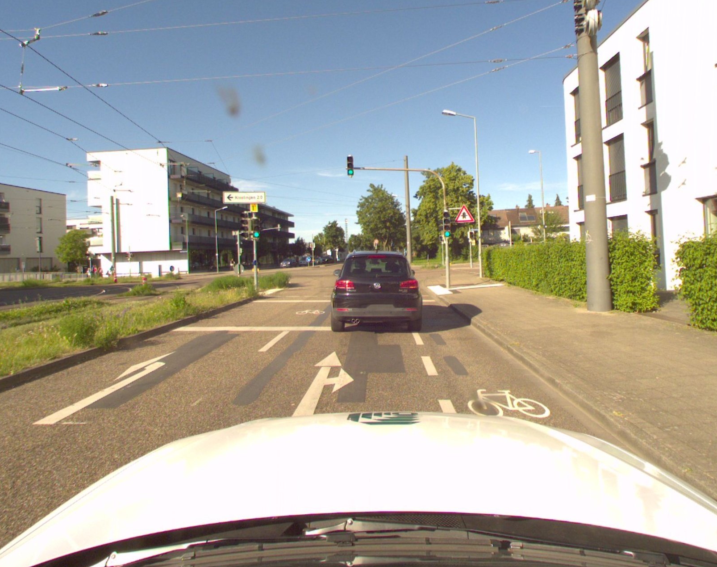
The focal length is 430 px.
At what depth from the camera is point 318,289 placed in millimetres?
19954

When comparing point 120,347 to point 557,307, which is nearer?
point 120,347

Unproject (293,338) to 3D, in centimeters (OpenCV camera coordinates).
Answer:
(-121, 98, 819)

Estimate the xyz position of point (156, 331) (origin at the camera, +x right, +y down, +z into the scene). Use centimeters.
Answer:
(-405, 93, 900)

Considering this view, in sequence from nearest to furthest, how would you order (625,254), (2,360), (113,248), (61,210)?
(2,360) < (625,254) < (113,248) < (61,210)

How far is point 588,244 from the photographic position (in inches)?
374

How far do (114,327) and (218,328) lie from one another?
6.71ft

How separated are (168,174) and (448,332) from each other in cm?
5686

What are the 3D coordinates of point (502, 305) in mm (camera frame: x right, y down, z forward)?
(3809, 556, 11416)

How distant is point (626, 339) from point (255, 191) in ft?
50.9

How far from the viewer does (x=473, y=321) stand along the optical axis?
9350 millimetres

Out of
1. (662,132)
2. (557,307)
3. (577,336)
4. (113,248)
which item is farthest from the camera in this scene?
(113,248)

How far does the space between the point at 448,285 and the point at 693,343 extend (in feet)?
40.8

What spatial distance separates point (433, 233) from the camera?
1888 inches

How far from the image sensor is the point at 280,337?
836cm

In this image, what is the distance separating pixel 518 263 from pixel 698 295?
9176 millimetres

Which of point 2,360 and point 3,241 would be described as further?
point 3,241

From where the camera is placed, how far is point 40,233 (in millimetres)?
67371

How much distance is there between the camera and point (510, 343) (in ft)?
22.4

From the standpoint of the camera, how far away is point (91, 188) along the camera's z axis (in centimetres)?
5727

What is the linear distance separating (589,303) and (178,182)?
59352 mm

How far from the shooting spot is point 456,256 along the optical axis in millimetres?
50576

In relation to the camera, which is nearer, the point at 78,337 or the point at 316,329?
the point at 78,337
